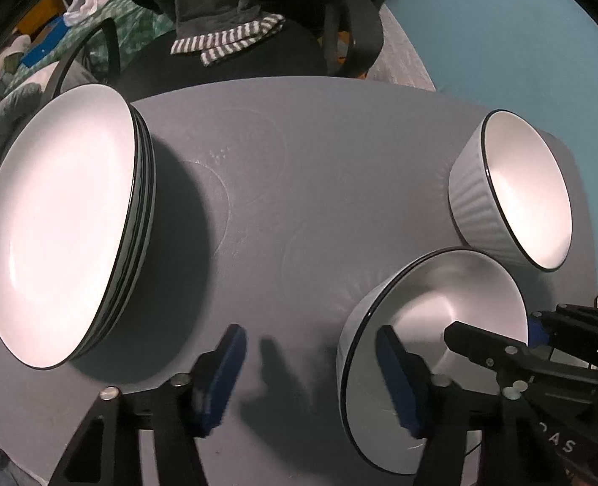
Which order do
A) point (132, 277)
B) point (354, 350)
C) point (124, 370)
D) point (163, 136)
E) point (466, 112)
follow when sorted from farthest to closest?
point (466, 112), point (163, 136), point (124, 370), point (132, 277), point (354, 350)

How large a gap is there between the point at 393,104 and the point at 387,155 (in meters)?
0.051

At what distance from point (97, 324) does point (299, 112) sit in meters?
0.172

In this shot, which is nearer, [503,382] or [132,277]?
[503,382]

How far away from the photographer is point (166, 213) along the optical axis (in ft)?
0.473

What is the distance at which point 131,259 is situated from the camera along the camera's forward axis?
0.100 m

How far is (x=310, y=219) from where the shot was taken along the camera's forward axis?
15.1 centimetres

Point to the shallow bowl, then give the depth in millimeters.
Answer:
[428,336], 143 millimeters

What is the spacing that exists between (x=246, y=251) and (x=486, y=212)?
136mm

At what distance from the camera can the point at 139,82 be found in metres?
0.397

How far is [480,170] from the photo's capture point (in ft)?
0.354

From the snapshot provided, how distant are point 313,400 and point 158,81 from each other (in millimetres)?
592

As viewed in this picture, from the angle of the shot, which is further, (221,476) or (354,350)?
(221,476)

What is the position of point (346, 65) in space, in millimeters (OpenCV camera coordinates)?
(65, -258, 304)

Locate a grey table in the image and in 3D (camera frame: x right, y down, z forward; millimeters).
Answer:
[310,180], at (7, -39, 155)

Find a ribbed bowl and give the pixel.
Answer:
(517, 188)

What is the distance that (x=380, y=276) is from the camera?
15.0 cm

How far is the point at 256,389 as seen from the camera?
0.133m

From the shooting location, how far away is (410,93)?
0.177 m

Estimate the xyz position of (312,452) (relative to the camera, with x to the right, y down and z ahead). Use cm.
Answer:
(0.8, 13.6, 12.8)
